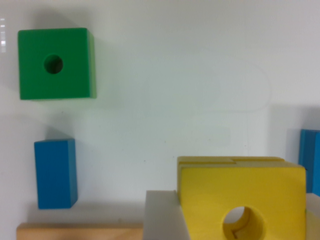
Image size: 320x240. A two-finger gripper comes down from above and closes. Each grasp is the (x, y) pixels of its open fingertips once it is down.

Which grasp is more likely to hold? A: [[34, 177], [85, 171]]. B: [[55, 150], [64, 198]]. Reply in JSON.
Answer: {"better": "A", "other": "too_narrow"}

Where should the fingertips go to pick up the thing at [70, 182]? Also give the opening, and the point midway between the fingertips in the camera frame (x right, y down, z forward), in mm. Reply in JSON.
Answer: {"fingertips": [[32, 172], [87, 169]], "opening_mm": 52, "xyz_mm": [-96, 49, 294]}

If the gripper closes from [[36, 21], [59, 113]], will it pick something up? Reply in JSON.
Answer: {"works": true}

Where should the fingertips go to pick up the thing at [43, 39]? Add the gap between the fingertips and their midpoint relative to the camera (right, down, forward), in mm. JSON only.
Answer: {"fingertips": [[16, 68], [106, 66]], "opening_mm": 84, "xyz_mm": [-94, -49, 291]}

